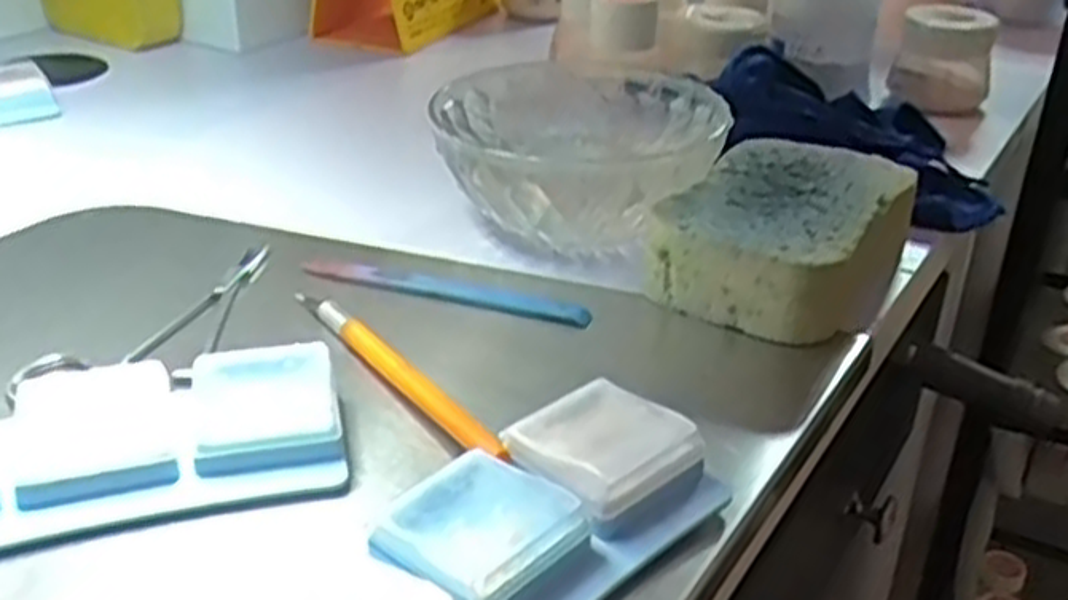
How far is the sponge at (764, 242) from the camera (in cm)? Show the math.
Edge pixels: (645, 240), (906, 240)
True size ≈ 10.2 cm
Size in the image = 906 − 645 = 261 px
Focal length ≈ 1060 px
Distance = focal length × true size ÷ size in the image = 1060 × 10.2 ÷ 261 = 41.4 cm
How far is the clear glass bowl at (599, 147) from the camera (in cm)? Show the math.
Edge pixels: (426, 113), (723, 147)
True size ≈ 12.7 cm
Size in the image = √((723 − 426)² + (147 − 113)²) = 299 px
Distance = focal length × true size ÷ size in the image = 1060 × 12.7 ÷ 299 = 45.0 cm
